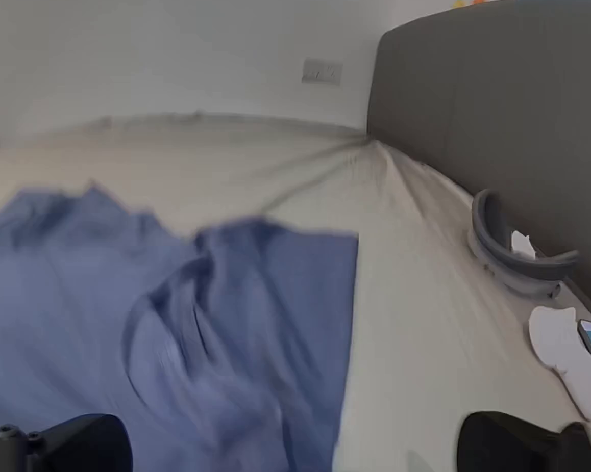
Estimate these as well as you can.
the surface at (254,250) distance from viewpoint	30.4 cm.
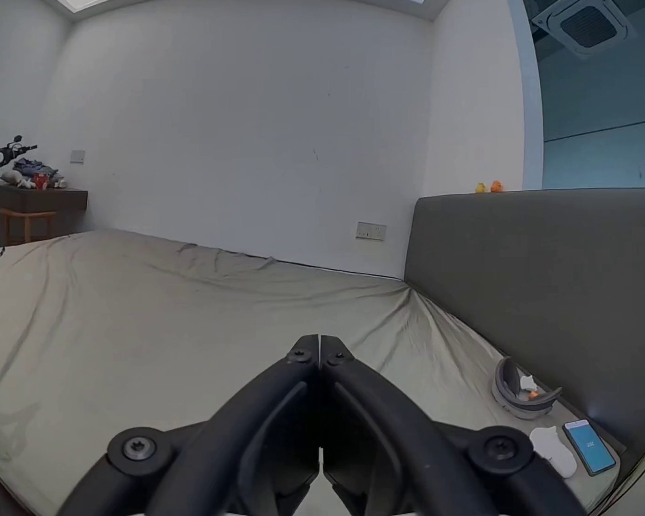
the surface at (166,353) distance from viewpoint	48.1 cm.
